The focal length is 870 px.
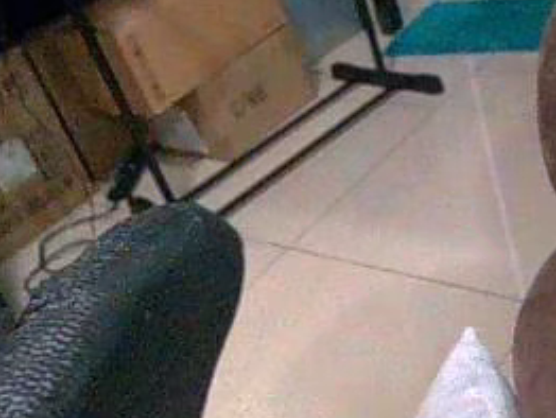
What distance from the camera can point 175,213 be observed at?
0.099 meters

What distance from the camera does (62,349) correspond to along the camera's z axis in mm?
71

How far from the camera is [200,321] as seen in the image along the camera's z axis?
91 millimetres

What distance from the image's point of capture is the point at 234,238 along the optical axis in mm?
107

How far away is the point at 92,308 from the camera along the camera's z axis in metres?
0.075

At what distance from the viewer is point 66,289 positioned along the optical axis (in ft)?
0.258
